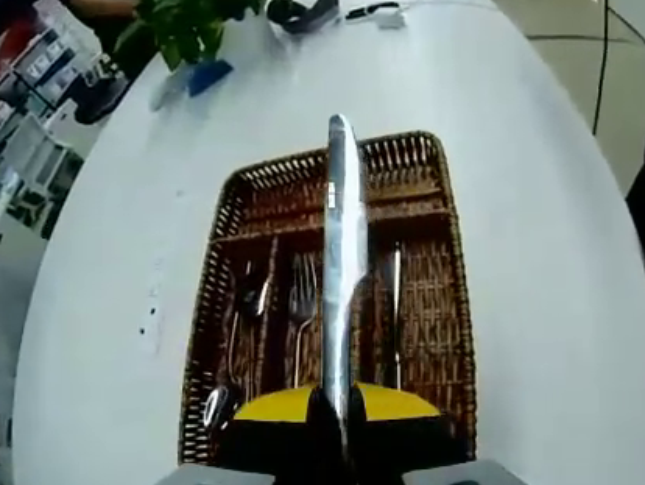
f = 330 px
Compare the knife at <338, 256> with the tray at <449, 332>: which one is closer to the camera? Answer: the knife
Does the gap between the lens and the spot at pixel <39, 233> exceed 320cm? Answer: no
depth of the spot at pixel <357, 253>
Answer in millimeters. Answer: 139mm
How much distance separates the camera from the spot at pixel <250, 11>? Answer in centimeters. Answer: 53.3cm
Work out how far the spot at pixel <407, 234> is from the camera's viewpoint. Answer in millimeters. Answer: 300mm
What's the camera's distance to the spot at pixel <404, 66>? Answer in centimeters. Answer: 45.3cm
